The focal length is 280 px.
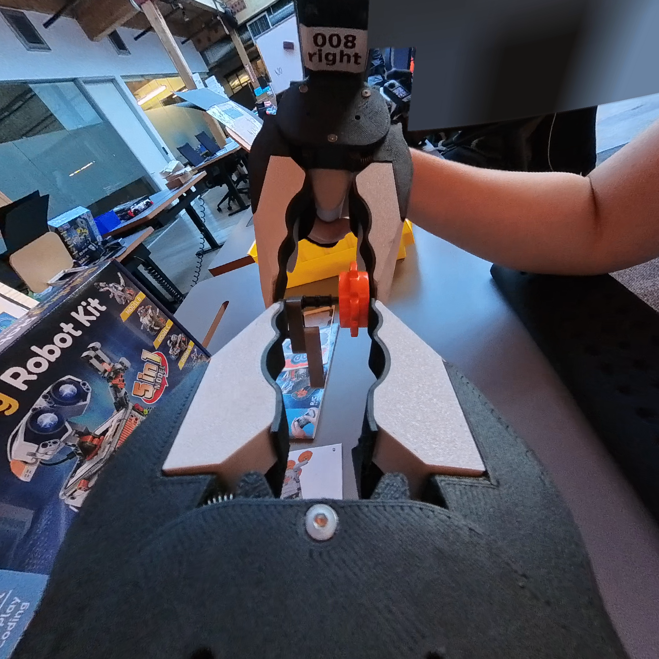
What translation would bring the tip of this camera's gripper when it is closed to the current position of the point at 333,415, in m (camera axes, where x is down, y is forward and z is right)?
(0.116, 0.172, 0.005)

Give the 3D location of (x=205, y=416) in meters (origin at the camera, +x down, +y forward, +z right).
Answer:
(0.024, 0.075, -0.034)

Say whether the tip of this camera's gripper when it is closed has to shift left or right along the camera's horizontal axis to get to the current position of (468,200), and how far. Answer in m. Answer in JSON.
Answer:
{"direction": "right", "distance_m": 0.141}

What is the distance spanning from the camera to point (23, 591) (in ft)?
0.64

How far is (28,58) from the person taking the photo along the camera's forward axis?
149.60 inches

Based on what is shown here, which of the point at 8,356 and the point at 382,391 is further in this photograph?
the point at 8,356

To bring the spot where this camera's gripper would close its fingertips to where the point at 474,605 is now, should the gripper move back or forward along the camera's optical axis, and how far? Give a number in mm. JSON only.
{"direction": "back", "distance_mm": 112}

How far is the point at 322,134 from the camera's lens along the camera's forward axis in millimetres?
170

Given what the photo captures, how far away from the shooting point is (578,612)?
0.04m

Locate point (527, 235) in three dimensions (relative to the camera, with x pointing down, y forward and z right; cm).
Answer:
(-9.6, 28.2, 20.2)

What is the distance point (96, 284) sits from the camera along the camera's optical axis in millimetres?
284

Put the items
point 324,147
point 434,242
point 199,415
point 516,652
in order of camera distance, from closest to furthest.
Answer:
point 516,652 < point 199,415 < point 324,147 < point 434,242

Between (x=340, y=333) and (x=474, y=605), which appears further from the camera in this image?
(x=340, y=333)

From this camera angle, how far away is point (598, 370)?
23.7 centimetres

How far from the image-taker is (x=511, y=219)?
27.9cm

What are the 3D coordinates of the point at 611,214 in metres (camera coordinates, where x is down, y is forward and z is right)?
(-0.107, 0.259, 0.264)

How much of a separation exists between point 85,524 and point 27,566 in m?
0.26

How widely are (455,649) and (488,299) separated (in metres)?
0.39

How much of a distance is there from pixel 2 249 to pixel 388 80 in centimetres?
431.6

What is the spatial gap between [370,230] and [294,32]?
3.97 metres

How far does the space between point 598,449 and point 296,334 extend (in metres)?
0.26

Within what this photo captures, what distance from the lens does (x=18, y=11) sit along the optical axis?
378.6 centimetres

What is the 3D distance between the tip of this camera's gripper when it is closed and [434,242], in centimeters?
42.3

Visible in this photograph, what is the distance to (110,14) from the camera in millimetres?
4581

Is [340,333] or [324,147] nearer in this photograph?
[324,147]

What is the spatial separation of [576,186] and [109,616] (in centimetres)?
40.4

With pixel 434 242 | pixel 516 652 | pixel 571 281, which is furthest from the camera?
pixel 434 242
